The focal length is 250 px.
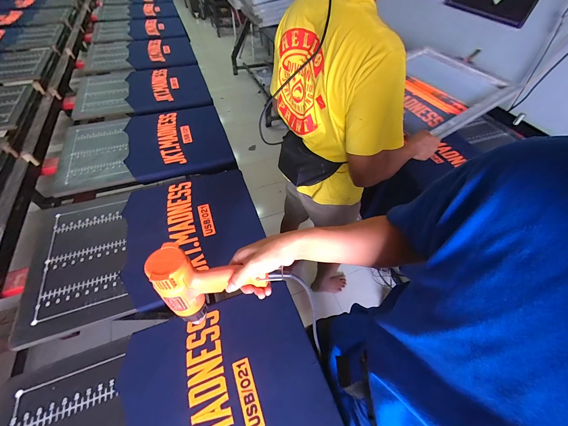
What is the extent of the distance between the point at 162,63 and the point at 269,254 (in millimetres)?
1678

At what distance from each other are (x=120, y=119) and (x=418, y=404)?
1.404 metres

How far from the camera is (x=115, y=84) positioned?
1330 mm

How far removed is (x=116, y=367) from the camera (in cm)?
50.9

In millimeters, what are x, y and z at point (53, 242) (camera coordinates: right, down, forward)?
(-647, 83, 693)

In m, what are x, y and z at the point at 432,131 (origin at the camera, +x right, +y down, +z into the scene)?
(0.533, -0.293, 0.885)

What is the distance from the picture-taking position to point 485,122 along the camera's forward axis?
43.94 inches

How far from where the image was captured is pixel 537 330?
0.177 metres

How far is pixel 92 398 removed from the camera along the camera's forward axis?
47.6 centimetres

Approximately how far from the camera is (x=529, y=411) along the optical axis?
0.178 metres

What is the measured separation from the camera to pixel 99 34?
6.221 ft

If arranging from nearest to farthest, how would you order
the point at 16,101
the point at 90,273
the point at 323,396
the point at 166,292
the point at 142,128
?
the point at 166,292
the point at 323,396
the point at 90,273
the point at 142,128
the point at 16,101

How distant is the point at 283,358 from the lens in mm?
533

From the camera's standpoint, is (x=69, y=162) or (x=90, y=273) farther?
(x=69, y=162)

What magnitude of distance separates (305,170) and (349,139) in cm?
20.9

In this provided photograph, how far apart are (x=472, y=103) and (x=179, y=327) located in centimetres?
131.4

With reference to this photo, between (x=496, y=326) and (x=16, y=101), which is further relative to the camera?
(x=16, y=101)

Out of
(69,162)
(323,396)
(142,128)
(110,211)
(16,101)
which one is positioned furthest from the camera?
(16,101)

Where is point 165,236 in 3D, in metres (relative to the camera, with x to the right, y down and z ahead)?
(-0.347, 0.068, 0.722)

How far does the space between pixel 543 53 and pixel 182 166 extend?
5.117 feet

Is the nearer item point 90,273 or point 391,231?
point 391,231

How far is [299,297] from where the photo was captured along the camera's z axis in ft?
4.854

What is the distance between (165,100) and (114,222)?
79.6 cm
